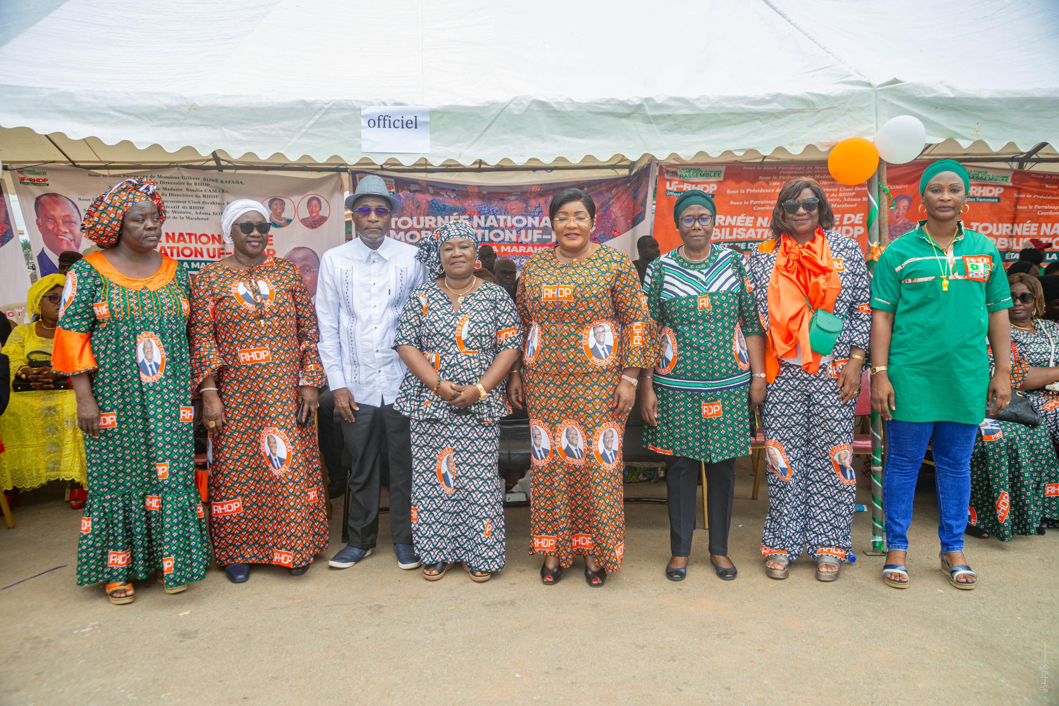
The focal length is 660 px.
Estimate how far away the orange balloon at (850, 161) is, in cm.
373.0
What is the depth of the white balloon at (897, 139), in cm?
363.3
